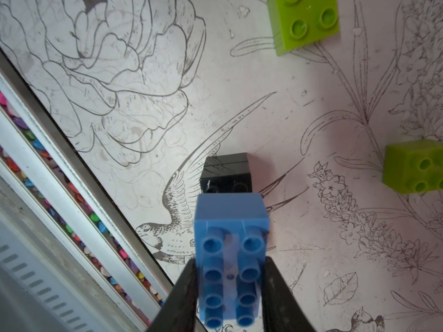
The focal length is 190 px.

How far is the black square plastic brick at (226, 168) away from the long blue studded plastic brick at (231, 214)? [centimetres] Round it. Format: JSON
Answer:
{"result_cm": 5}
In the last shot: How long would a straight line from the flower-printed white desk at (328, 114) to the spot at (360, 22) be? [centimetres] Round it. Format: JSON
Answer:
{"result_cm": 6}
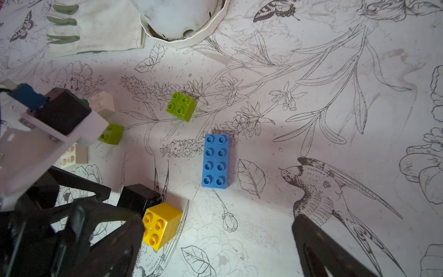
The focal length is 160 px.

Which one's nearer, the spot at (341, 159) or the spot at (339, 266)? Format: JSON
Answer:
{"result": "spot at (339, 266)"}
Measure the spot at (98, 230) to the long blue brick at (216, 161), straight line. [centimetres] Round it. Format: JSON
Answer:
{"result_cm": 21}
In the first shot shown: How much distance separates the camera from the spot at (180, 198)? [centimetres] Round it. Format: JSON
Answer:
{"result_cm": 16}
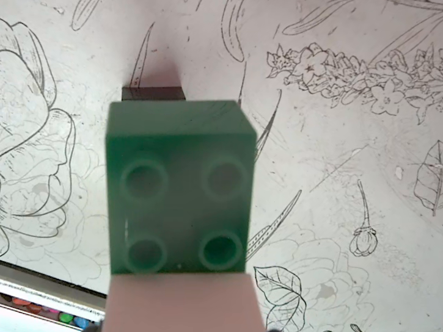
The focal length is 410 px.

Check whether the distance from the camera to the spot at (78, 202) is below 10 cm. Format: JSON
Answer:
{"result": false}
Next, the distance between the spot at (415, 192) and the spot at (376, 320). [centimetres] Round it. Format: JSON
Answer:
{"result_cm": 10}
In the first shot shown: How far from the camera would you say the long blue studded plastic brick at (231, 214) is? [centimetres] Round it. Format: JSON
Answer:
{"result_cm": 8}
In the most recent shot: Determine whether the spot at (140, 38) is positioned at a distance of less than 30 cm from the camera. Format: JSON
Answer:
{"result": true}
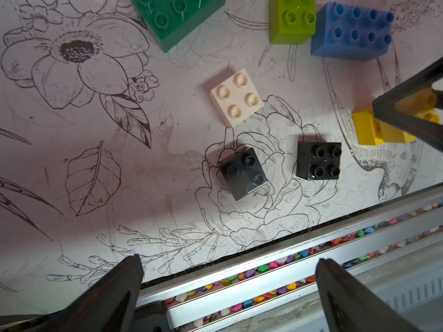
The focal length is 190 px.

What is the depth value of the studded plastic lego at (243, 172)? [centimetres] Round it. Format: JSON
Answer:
{"result_cm": 15}
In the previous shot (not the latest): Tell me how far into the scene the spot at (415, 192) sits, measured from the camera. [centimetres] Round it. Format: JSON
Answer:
{"result_cm": 28}
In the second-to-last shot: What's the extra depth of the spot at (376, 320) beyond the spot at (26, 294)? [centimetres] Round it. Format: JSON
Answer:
{"result_cm": 7}
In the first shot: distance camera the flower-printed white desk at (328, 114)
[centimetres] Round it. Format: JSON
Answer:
{"result_cm": 13}
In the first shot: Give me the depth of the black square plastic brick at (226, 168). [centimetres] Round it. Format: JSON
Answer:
{"result_cm": 13}
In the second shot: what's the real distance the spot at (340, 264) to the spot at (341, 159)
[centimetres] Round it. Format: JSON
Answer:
{"result_cm": 16}
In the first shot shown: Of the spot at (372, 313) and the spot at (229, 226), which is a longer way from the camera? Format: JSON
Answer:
{"result": "spot at (372, 313)"}
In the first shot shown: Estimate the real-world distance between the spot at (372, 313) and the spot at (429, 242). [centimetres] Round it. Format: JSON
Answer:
{"result_cm": 10}
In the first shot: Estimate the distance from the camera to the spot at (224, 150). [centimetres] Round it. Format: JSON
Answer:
{"result_cm": 15}
